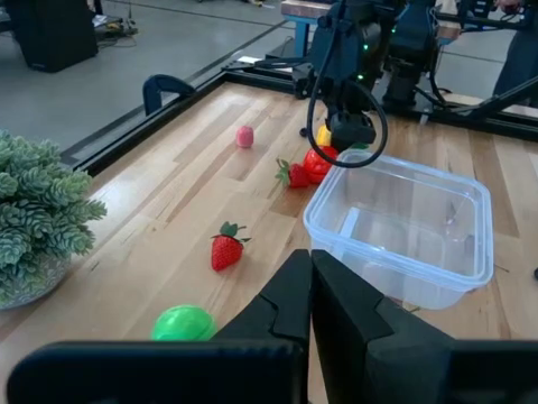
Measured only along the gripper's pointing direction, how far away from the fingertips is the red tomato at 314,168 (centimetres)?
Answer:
about 37.6 centimetres
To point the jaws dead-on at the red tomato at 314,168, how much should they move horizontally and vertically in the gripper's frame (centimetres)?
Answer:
right by 3.0 centimetres, down by 6.4 centimetres
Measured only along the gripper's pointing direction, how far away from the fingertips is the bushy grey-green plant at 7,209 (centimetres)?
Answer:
about 14.3 centimetres
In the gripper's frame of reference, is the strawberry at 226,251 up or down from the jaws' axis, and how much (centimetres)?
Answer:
down by 11.3 centimetres
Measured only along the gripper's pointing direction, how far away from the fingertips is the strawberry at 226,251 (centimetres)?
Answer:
about 23.0 centimetres
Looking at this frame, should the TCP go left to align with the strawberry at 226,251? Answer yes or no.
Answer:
yes
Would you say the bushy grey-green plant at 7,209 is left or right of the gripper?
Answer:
left
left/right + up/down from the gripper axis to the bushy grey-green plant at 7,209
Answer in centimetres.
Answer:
left by 20.8 centimetres, down by 3.5 centimetres
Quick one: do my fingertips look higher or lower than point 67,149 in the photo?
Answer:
lower
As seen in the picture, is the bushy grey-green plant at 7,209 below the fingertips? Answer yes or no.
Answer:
no
